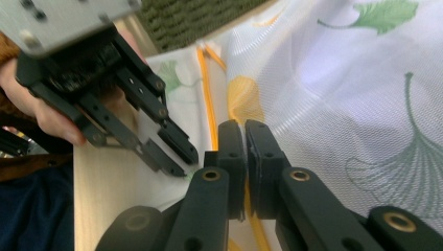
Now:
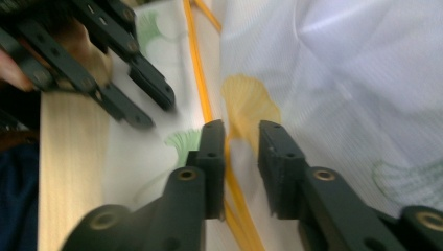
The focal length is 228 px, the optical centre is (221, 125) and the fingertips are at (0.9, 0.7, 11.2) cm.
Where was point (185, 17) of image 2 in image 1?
[199, 65]
